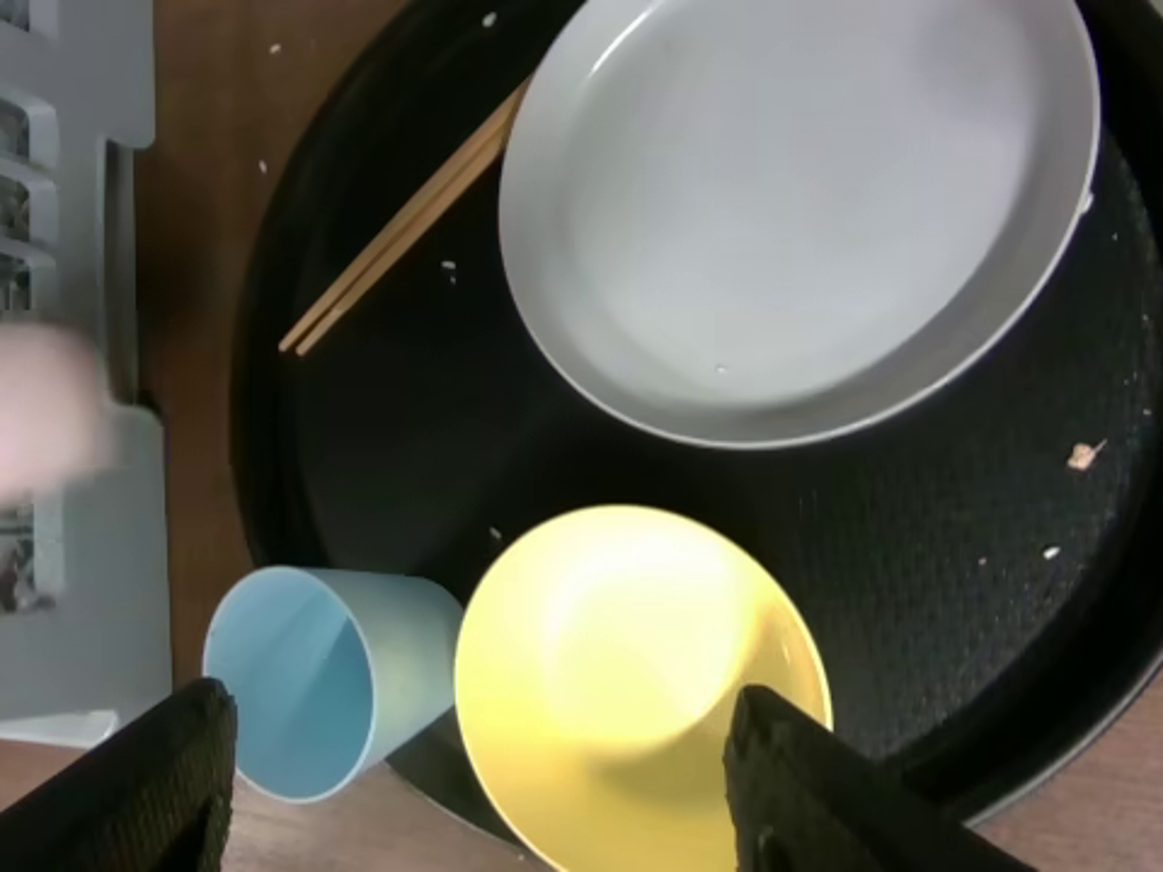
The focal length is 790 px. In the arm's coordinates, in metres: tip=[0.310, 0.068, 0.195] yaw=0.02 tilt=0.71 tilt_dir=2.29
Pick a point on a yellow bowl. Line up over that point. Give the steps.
Yellow bowl: pixel (640, 679)
Going straight down, the gripper lands at: (747, 593)
Error right in the picture ≈ -0.042 m
Error up in the picture ≈ -0.034 m
Picture right, in the arm's axes = (cos(yaw), sin(yaw)) = (cos(0.02), sin(0.02)) = (1.000, 0.020)
Picture up, in the arm's axes = (-sin(yaw), cos(yaw)) = (-0.020, 1.000)
Move = error right · picture right + error up · picture up = -0.042 · (1.000, 0.020) + (-0.034) · (-0.020, 1.000) = (-0.041, -0.035) m
Goal = tip + move = (0.310, 0.068) + (-0.041, -0.035) = (0.269, 0.033) m
Length of the move = √((-0.041)² + (-0.035)²) = 0.054 m
Lined up before moving (within 0.02 m)? 0.054 ≥ 0.02, so no
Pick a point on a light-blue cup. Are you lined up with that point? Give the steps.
Light-blue cup: pixel (301, 691)
Going straight down, the gripper lands at: (747, 593)
Error right in the picture ≈ -0.158 m
Error up in the picture ≈ -0.043 m
Picture right, in the arm's axes = (cos(yaw), sin(yaw)) = (cos(0.02), sin(0.02)) = (1.000, 0.020)
Picture up, in the arm's axes = (-sin(yaw), cos(yaw)) = (-0.020, 1.000)
Move = error right · picture right + error up · picture up = -0.158 · (1.000, 0.020) + (-0.043) · (-0.020, 1.000) = (-0.157, -0.046) m
Goal = tip + move = (0.310, 0.068) + (-0.157, -0.046) = (0.153, 0.022) m
Length of the move = √((-0.157)² + (-0.046)²) = 0.164 m
Lined up (within 0.02 m)? 0.164 ≥ 0.02, so no
